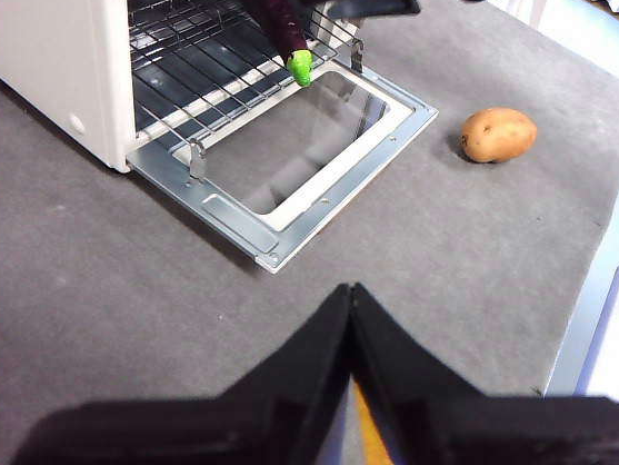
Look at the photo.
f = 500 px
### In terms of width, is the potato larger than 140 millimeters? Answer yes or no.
no

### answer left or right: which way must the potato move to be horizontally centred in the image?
left

